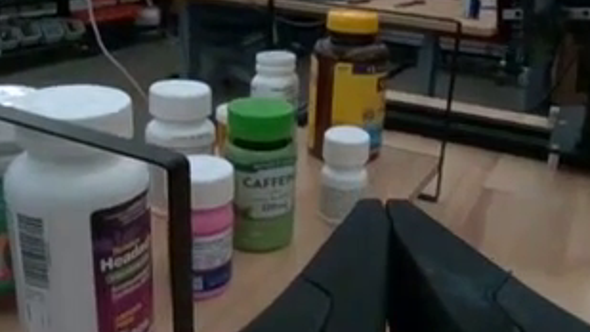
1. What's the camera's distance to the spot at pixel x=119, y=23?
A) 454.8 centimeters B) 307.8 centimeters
A) 454.8 centimeters
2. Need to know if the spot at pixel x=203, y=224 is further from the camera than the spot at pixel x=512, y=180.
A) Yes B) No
B) No
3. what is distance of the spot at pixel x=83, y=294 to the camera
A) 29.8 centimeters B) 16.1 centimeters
A) 29.8 centimeters
